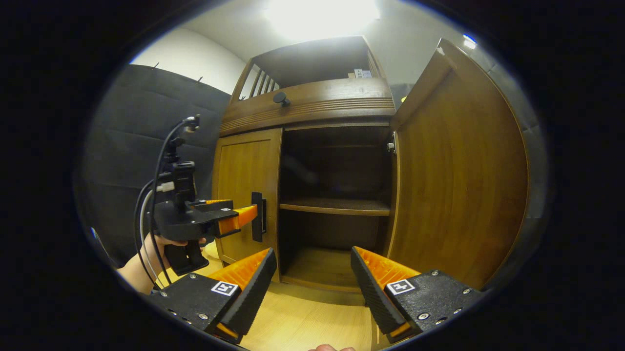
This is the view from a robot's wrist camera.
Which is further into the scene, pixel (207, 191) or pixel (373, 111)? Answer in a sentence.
Of the pair pixel (207, 191) and pixel (373, 111), the one farther out is pixel (207, 191).
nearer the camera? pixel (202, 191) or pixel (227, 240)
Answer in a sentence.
Of pixel (202, 191) and pixel (227, 240), the one in front from the camera's view is pixel (227, 240).
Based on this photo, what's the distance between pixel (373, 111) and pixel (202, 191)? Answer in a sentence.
Between pixel (373, 111) and pixel (202, 191), the distance is 51.1in.
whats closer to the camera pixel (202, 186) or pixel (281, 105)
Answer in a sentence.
Pixel (202, 186) and pixel (281, 105) differ in depth, and the closer of them is pixel (281, 105).
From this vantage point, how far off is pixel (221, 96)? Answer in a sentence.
In camera coordinates, pixel (221, 96) has a depth of 46.4in.
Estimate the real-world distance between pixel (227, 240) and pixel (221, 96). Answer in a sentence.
The distance from pixel (227, 240) to pixel (221, 96) is 60.5in.
